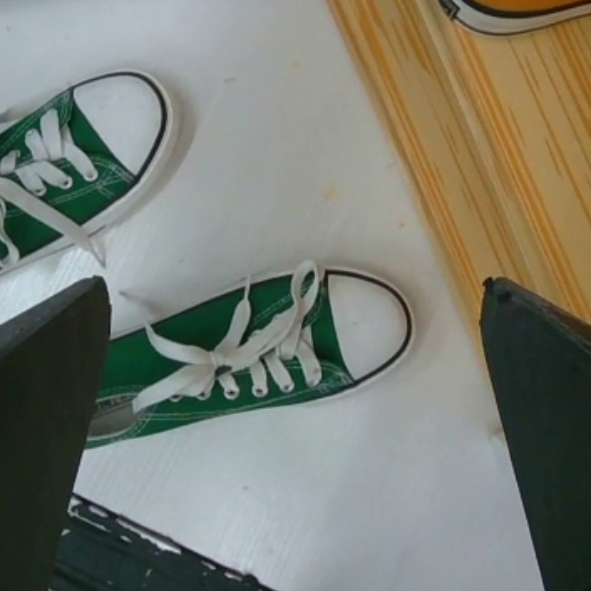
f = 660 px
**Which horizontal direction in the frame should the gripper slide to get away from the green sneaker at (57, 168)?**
Right

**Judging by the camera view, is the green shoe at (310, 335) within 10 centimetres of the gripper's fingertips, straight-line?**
No

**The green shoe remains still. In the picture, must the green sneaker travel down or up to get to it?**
Down

